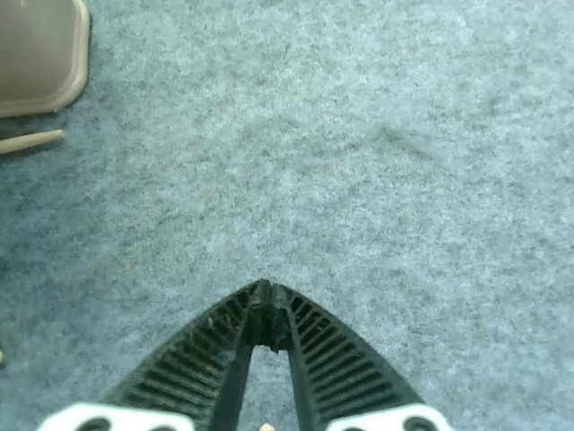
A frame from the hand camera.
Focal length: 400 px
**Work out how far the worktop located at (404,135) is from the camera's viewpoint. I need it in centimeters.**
17.9 cm

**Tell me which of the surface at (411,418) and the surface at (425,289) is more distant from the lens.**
the surface at (425,289)

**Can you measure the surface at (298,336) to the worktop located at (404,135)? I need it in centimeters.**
11.4 cm

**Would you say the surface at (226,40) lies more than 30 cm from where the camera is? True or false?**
false

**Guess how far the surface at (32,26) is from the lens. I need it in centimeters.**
15.9 cm

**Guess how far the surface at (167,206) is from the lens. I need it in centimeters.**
16.7 cm

